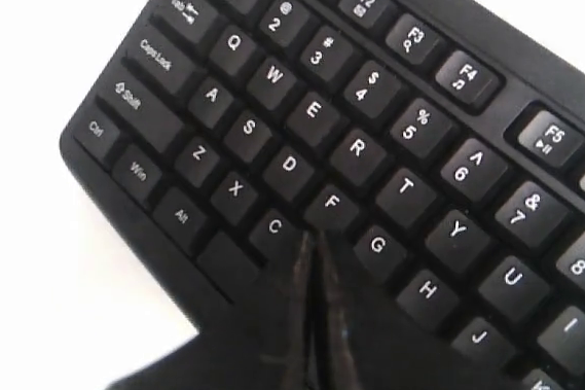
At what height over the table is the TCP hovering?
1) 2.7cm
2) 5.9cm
2
